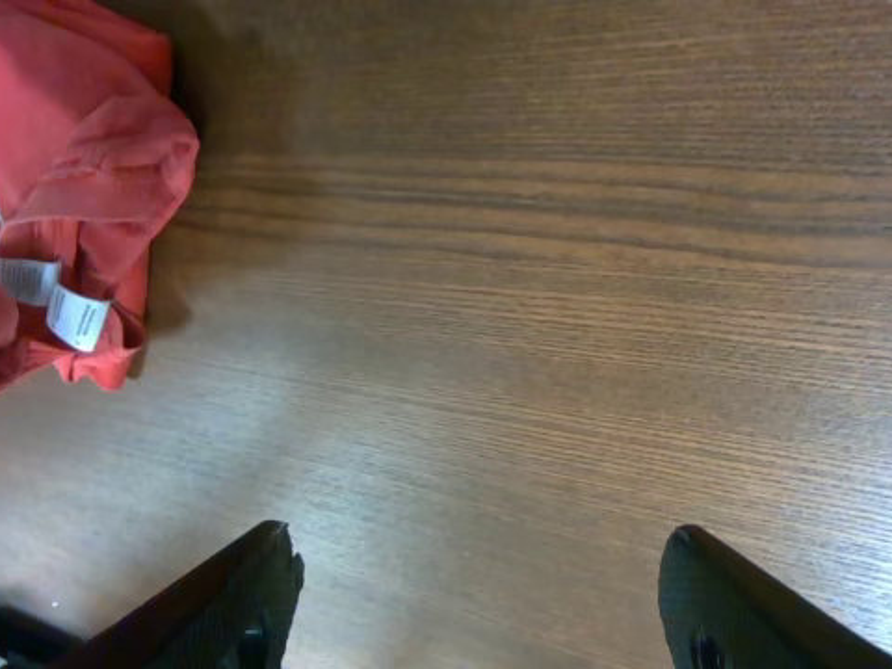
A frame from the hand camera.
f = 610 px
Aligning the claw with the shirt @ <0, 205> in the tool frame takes 0.228m left and 0.008m up.
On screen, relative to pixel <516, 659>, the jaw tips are higher.
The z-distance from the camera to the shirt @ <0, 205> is 0.284m.
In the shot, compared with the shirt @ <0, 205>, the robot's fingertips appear lower.
